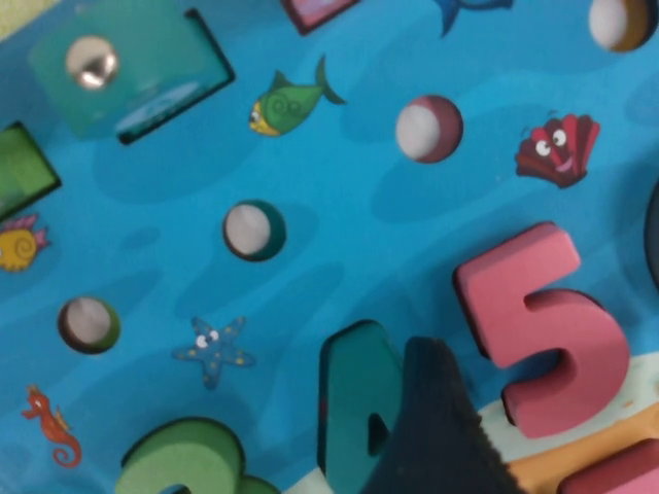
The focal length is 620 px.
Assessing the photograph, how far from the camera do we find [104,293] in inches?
5.09

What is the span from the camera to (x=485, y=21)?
115 millimetres

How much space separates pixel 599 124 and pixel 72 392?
119mm

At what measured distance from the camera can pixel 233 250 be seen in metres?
0.127

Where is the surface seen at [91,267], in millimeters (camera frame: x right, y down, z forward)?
(-49, 3, 128)

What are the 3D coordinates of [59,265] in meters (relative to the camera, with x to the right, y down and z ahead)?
(-0.055, 0.002, 0.128)

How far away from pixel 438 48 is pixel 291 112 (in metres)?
0.029

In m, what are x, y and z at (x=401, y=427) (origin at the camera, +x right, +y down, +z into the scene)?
(0.009, 0.022, 0.080)

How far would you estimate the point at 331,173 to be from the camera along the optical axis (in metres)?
0.122

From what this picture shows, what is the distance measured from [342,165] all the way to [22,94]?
6.2cm

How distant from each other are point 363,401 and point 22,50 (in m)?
0.094

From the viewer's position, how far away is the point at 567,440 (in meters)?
0.136

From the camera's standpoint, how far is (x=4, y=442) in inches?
5.43

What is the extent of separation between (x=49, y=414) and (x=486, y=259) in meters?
0.098

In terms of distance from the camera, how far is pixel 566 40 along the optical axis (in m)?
0.115

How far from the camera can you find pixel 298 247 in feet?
0.412

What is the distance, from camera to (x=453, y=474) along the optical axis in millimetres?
67

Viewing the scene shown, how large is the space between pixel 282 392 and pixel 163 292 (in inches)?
1.29
